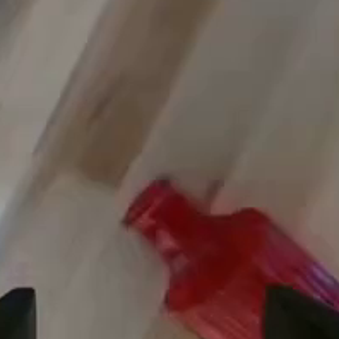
> Is the red vase near x=242, y=291 less than 0.6 m away from where the picture was taken? (yes/no)
yes
> Estimate the distance between the camera and the surface at x=225, y=259.
roughly 0.252 m
> how far is it the surface at x=62, y=276 to the red vase near x=242, y=291
roughly 0.084 m
> Roughly how far is the surface at x=137, y=213 from the surface at x=48, y=202 in the actual scene?
roughly 0.042 m
> please estimate depth for the surface at x=235, y=170
roughly 0.271 m
> In this photo, does the surface at x=296, y=108 lie less than 0.5 m from the point the shot was taken from? (yes/no)
yes
> Determine the distance from the surface at x=235, y=170 to the surface at x=296, y=108.
roughly 0.040 m
